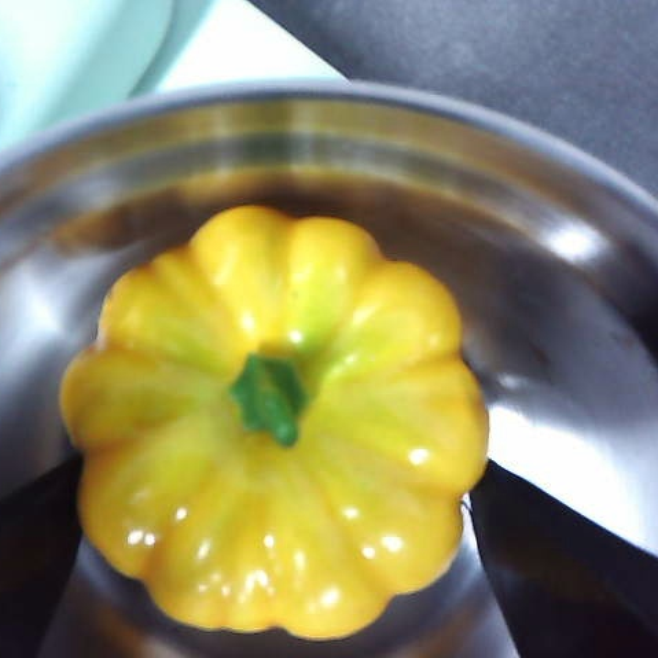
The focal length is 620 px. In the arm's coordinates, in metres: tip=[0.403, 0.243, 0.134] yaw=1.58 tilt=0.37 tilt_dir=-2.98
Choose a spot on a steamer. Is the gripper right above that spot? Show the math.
Steamer: at (595, 412)
Going straight down, the gripper lands at: (281, 475)
Gap right in the picture ≈ 0.073 m
Gap up in the picture ≈ 0.010 m
Picture right, in the arm's axes = (cos(yaw), sin(yaw)) = (cos(1.58), sin(1.58)) = (-0.009, 1.000)
Picture up, in the arm's axes = (-sin(yaw), cos(yaw)) = (-1.000, -0.009)
Move = gap right * picture right + gap up * picture up = 0.073 * (-0.009, 1.000) + 0.010 * (-1.000, -0.009) = (-0.011, 0.073) m
Target = tip + move = (0.403, 0.243) + (-0.011, 0.073) = (0.392, 0.316) m
Distance to move = sqrt((-0.011)^2 + 0.073^2) = 0.074 m
Lined up (within 0.02 m)? 0.074 >= 0.02, so no
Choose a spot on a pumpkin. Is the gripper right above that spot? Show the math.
Pumpkin: at (272, 426)
Going straight down, the gripper lands at: (281, 475)
Gap right in the picture ≈ -0.001 m
Gap up in the picture ≈ 0.015 m
Picture right, in the arm's axes = (cos(yaw), sin(yaw)) = (cos(1.58), sin(1.58)) = (-0.009, 1.000)
Picture up, in the arm's axes = (-sin(yaw), cos(yaw)) = (-1.000, -0.009)
Move = gap right * picture right + gap up * picture up = -0.001 * (-0.009, 1.000) + 0.015 * (-1.000, -0.009) = (-0.015, -0.001) m
Target = tip + move = (0.403, 0.243) + (-0.015, -0.001) = (0.388, 0.242) m
Distance to move = sqrt((-0.015)^2 + (-0.001)^2) = 0.015 m
Lined up (within 0.02 m)? 0.015 < 0.02, so yes
